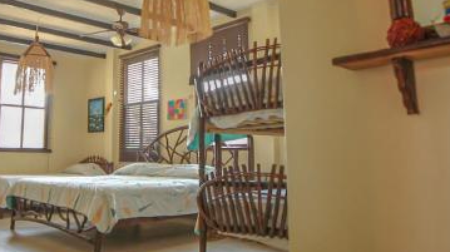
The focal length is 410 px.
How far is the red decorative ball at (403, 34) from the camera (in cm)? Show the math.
Opposite edges: (386, 32), (424, 32)
Real size ≈ 12.2 cm
Size in pixels = 424 - 386 = 38 px
Distance = focal length × real size / size in pixels = 410 × 12.2 / 38 = 131.6 cm
